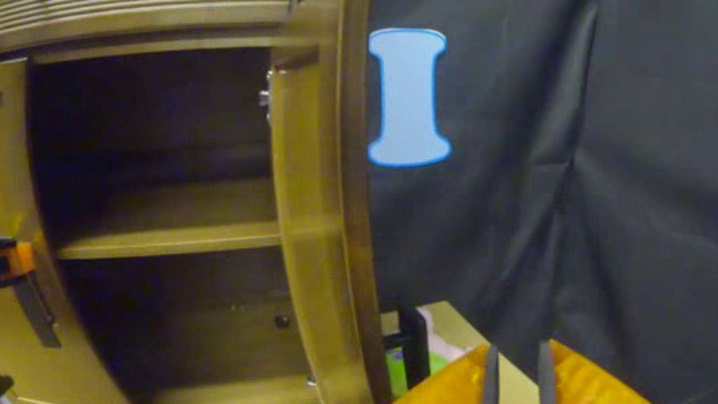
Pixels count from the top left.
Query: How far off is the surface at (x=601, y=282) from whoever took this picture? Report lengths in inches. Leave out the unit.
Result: 36.7
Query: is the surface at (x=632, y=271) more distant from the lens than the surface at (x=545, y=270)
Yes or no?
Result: No
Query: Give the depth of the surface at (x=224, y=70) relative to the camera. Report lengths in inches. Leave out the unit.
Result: 28.2
